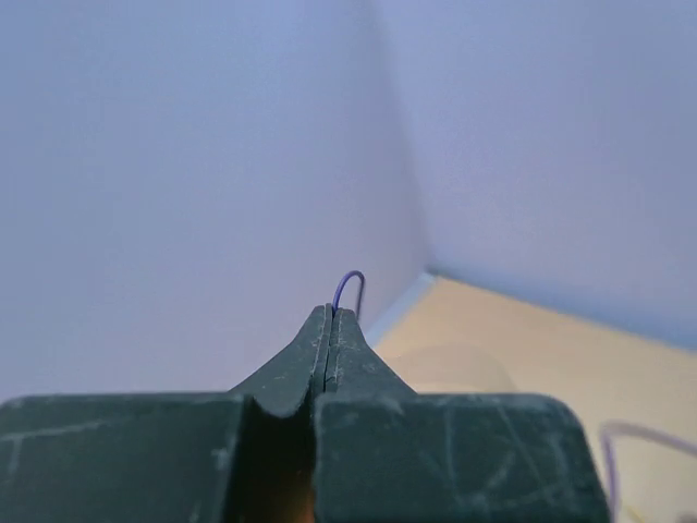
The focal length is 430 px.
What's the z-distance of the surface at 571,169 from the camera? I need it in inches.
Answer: approx. 27.7 in
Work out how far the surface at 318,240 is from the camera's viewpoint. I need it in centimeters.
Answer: approx. 77.0 cm
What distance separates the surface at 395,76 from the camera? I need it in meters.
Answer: approx. 0.791 m
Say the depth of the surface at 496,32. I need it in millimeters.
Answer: approx. 655 mm
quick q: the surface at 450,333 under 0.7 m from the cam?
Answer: no
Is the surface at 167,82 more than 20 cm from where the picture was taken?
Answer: yes
